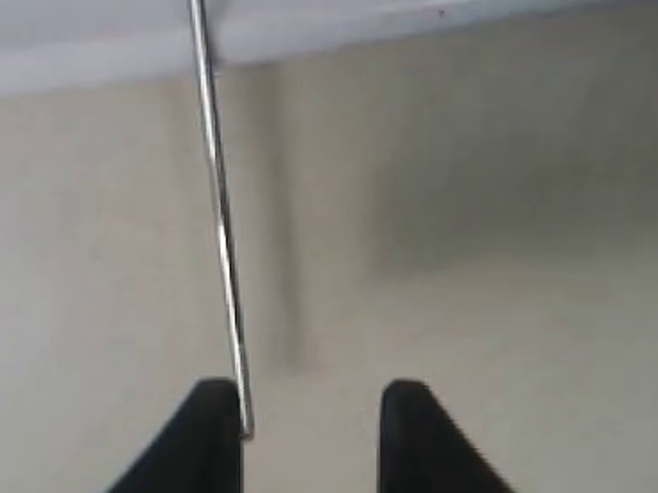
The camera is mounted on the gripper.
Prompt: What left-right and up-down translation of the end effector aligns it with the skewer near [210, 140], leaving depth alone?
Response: Adjust 1.8 centimeters left and 2.9 centimeters up.

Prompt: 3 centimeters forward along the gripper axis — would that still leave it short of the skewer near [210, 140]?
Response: yes

